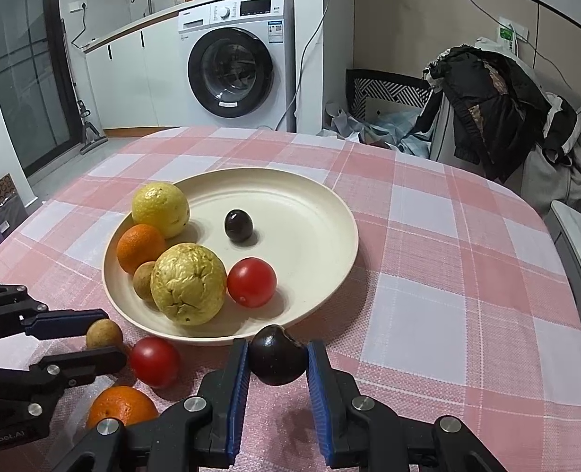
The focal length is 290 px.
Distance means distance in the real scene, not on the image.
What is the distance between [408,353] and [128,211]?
0.979 feet

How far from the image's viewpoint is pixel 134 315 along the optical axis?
0.160 m

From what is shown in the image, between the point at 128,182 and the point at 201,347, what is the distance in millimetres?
281

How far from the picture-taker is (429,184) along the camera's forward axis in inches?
12.62

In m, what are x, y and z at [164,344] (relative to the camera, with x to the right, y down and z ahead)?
(-0.068, 0.056, 0.137)

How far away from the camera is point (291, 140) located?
41.9 cm

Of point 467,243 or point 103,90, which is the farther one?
point 103,90

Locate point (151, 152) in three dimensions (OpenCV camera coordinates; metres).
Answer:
(-0.221, -0.143, 0.421)

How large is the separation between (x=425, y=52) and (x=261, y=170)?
191.1 centimetres

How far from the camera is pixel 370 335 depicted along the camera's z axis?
0.550 ft

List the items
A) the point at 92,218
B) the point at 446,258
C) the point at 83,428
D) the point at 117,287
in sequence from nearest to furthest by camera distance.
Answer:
the point at 83,428
the point at 117,287
the point at 446,258
the point at 92,218

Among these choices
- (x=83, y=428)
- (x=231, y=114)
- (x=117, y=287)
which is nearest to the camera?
(x=83, y=428)

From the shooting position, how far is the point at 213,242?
0.764ft

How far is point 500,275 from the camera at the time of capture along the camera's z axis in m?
0.206

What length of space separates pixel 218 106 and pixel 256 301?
1.502 m

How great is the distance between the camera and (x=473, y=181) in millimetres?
339

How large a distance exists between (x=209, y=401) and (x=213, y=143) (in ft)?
1.356

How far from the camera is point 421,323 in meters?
0.173

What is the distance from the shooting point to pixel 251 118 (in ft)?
5.441

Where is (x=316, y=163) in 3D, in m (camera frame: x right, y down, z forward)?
(0.032, -0.090, 0.351)

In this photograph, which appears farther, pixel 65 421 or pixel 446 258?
pixel 446 258

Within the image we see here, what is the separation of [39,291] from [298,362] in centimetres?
25.7
